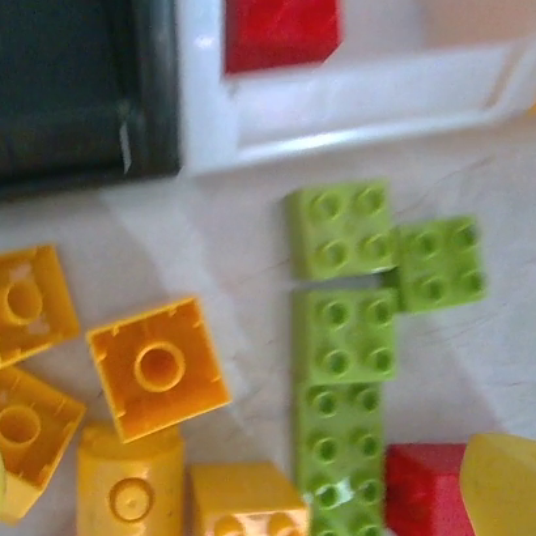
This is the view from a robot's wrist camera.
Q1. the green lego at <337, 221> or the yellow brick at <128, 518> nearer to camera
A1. yellow brick

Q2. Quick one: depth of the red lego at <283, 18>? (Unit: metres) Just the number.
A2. 0.15

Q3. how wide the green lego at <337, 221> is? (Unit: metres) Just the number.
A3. 0.03

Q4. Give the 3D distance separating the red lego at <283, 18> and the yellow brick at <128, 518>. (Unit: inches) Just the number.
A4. 6

